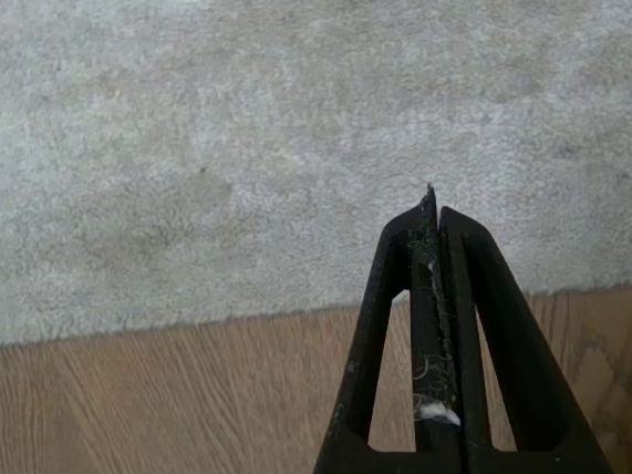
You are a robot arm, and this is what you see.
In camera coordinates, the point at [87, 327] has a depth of 53.0 cm.
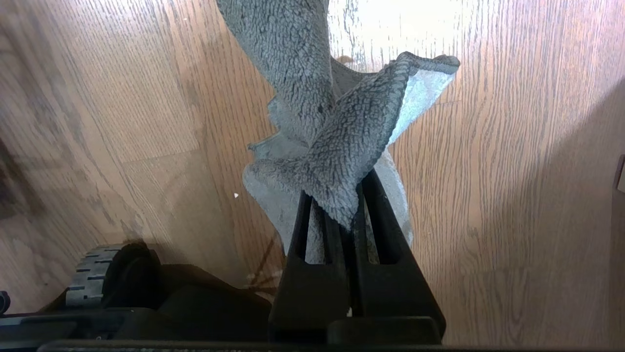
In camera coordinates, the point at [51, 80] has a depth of 42.8 cm.
